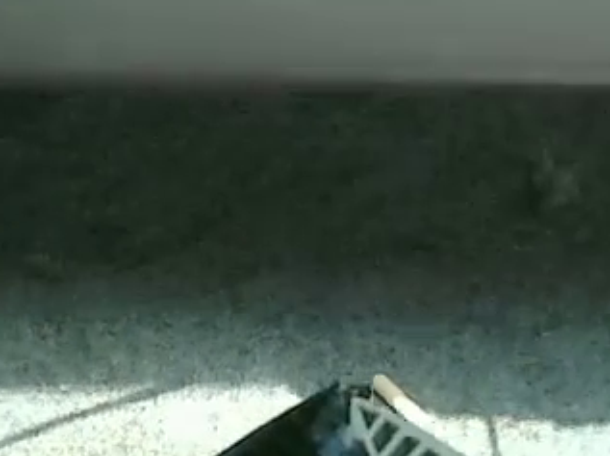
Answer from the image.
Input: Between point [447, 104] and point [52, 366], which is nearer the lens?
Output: point [52, 366]
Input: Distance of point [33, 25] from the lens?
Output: approximately 318 mm
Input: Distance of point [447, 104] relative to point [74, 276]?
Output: approximately 158 mm
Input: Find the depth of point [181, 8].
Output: approximately 313 mm
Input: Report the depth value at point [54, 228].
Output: approximately 313 mm
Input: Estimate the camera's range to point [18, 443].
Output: approximately 274 mm
